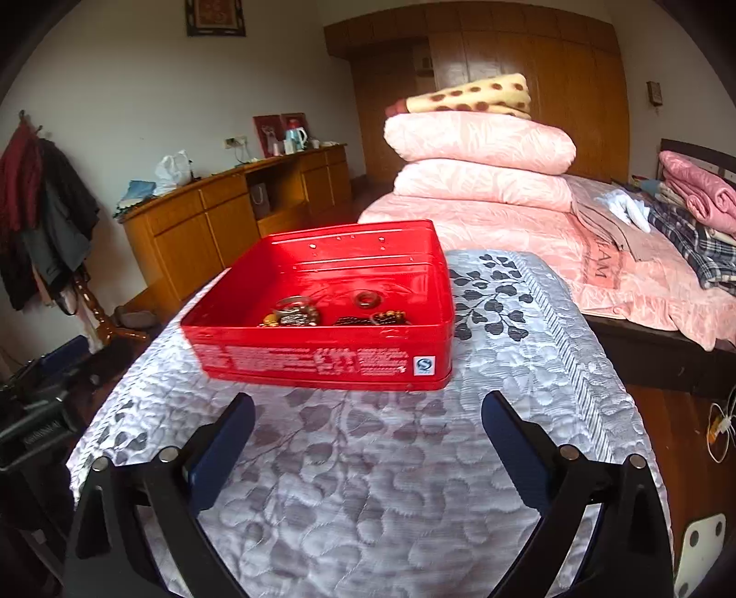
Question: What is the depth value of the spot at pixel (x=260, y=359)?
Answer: Somewhere near 8.9 in.

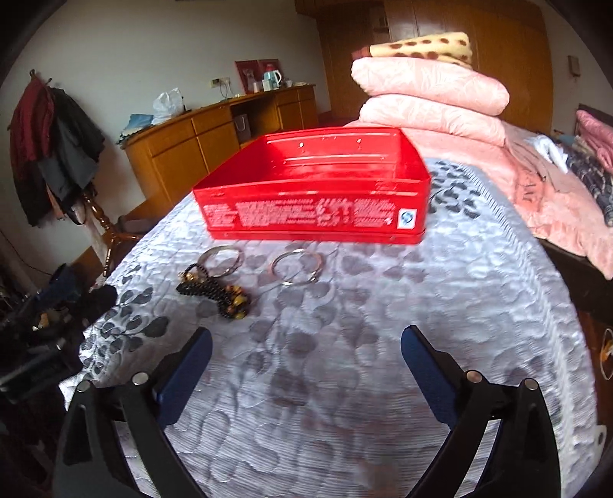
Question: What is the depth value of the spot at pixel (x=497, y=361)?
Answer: Somewhere near 4.4 in.

